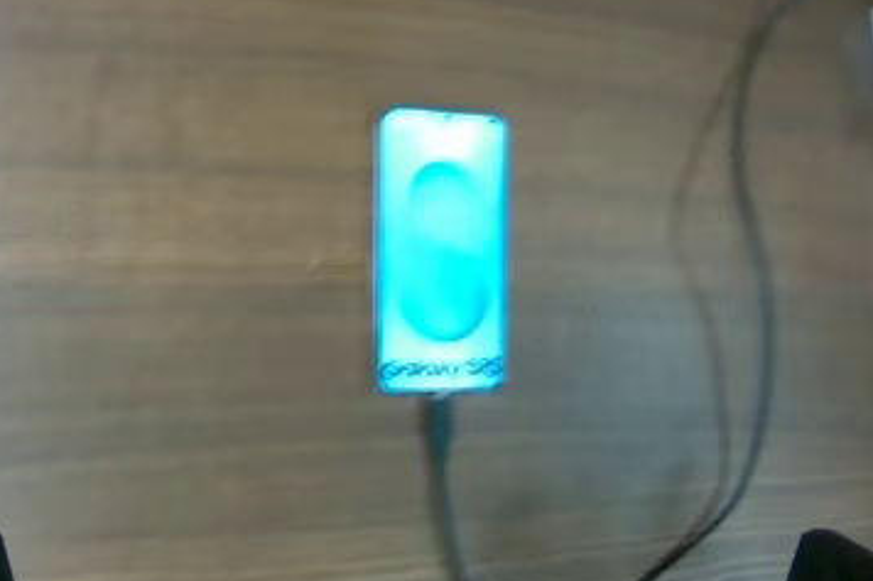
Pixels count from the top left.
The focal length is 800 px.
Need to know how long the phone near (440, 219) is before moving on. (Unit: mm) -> 145
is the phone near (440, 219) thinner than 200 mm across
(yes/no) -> yes
